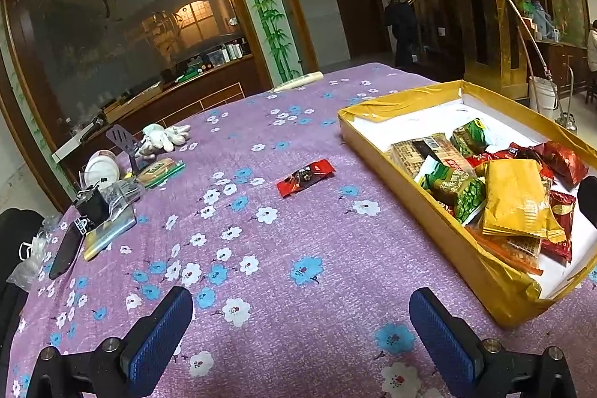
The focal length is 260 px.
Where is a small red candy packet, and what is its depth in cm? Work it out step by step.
Pixel: (317, 170)
Opposite edges: (279, 192), (329, 163)
Size in pixels = sqrt((329 - 279)**2 + (192 - 163)**2) = 58 px
Physical size ~ 6.7 cm
Distance = focal length * physical size / size in pixels = 260 * 6.7 / 58 = 30.0 cm
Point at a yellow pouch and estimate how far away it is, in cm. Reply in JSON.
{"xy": [517, 207], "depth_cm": 13.4}
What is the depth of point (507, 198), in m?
0.142
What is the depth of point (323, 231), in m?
0.233
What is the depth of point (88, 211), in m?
0.354
